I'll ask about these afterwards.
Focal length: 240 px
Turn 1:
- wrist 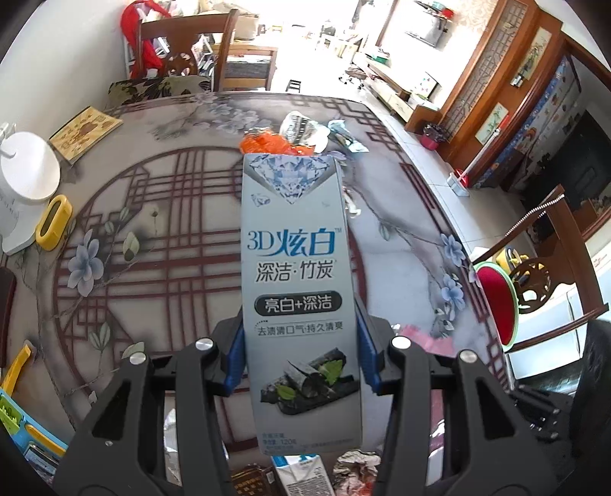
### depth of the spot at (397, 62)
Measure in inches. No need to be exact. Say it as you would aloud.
One hundred one inches

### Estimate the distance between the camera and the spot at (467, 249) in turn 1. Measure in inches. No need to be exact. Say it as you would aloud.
Sixty inches

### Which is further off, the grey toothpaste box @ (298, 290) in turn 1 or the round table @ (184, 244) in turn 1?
The round table

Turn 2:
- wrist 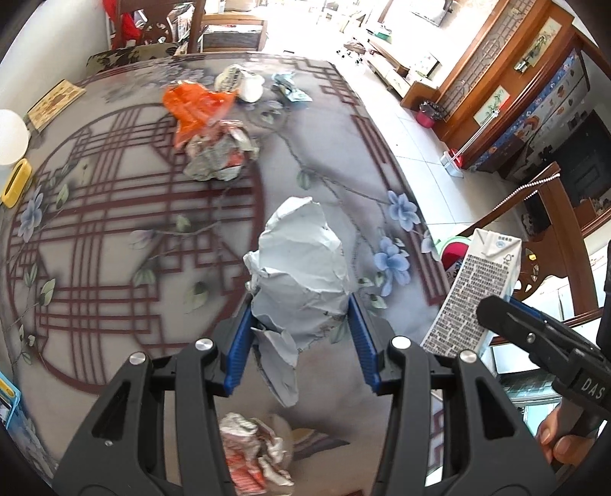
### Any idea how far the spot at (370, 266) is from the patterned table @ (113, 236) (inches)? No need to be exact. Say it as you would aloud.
Twelve inches

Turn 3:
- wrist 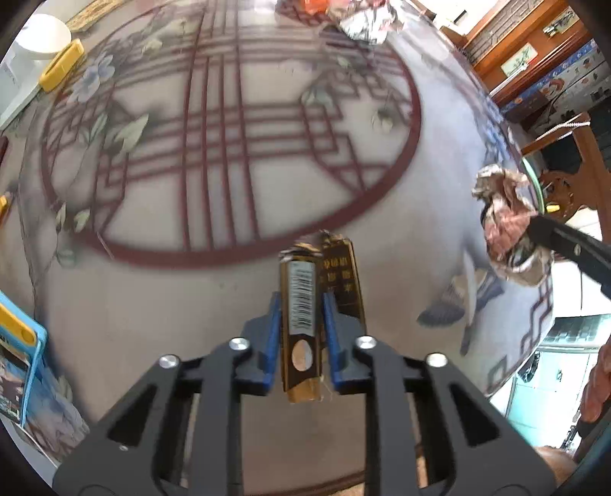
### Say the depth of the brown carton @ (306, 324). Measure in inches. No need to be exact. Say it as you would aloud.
Four inches

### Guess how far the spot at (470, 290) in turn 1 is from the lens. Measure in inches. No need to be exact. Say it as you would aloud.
Thirteen inches

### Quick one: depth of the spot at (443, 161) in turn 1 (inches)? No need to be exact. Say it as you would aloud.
Eighty-four inches

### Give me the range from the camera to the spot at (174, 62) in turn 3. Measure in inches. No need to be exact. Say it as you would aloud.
Six inches

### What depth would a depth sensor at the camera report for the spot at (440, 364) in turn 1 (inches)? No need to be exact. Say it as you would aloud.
Three inches

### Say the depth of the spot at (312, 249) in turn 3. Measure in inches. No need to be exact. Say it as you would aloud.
Four inches

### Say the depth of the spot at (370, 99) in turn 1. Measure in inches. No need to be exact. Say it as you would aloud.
One hundred three inches

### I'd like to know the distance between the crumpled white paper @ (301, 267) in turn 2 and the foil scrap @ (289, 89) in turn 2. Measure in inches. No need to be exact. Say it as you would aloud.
Fifteen inches

